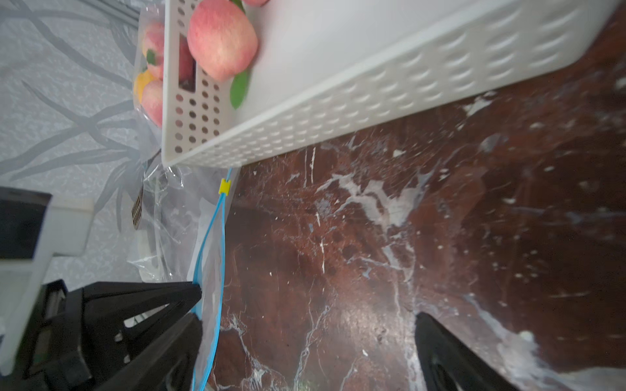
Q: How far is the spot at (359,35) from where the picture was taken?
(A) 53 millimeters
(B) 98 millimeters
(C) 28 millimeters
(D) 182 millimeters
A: (D)
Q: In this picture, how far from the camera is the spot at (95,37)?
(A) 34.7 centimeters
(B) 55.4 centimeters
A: (B)
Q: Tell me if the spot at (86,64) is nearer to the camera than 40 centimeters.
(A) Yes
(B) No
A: (B)
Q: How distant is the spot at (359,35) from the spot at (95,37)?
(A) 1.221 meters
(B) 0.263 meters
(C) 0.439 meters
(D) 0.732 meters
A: (D)
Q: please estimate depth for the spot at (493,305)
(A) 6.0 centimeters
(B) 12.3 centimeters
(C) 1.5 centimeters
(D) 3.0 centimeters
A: (B)
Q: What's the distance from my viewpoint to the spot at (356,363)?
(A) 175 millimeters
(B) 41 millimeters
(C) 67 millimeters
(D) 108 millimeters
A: (A)
